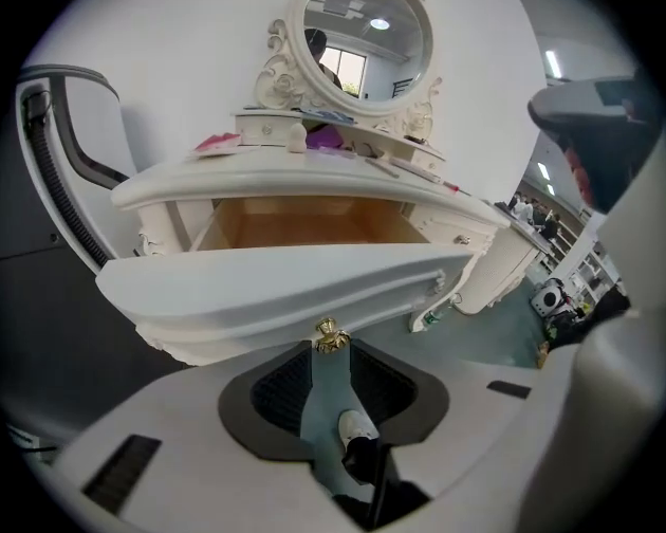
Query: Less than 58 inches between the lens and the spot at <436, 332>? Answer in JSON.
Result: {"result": true}
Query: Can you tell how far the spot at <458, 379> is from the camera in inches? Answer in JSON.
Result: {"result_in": 26.0}
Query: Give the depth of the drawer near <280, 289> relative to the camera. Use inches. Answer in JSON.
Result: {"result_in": 3.6}
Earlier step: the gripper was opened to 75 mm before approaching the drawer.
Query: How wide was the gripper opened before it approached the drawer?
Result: 75 mm
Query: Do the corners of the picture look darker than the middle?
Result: Yes, they fade to black
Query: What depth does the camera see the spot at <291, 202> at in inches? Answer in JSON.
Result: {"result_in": 14.4}
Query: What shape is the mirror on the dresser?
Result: Rounded, like an oval
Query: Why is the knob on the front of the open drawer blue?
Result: The knob isn't blue; it is gold-coloured.
